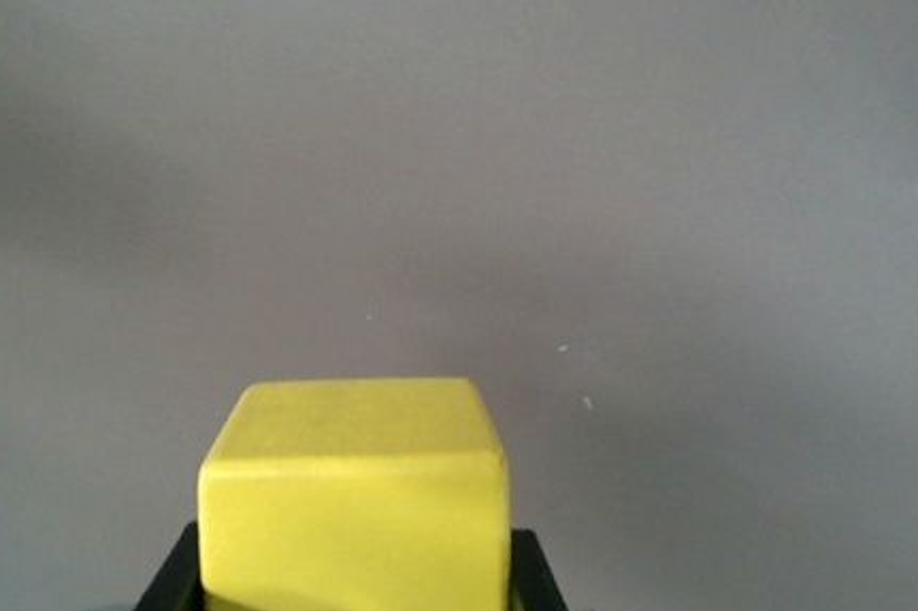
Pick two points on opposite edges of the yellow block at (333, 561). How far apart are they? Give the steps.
True span ≈ 5.1 cm
Edges: (201, 566), (510, 556)
Span in the image = √((510 − 201)² + (566 − 556)²) = 309 px
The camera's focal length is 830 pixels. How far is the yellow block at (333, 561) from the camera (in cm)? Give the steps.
Distance from the camera = focal length × true span / span in the image = 830 × 5.1 / 309 = 13.7 cm
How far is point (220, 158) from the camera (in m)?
0.372
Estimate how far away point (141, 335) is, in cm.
39.6
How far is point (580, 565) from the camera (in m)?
0.412
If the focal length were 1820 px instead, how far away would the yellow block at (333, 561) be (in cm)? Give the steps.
Distance from the camera = focal length × true span / span in the image = 1820 × 5.1 / 309 = 30.0 cm
